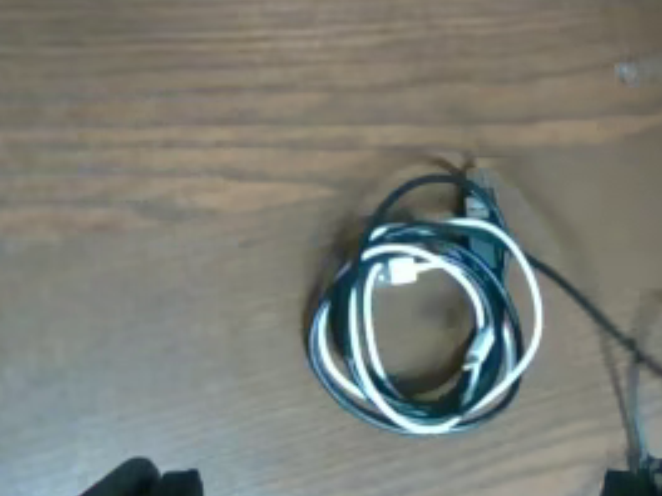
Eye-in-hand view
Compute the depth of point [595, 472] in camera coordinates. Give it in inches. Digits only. 17.9
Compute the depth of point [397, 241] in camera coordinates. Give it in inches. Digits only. 16.7
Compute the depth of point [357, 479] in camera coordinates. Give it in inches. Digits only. 16.0
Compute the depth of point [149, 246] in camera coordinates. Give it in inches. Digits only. 15.2
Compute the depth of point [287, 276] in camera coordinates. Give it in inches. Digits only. 16.0
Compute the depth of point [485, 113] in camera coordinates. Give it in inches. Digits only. 18.2
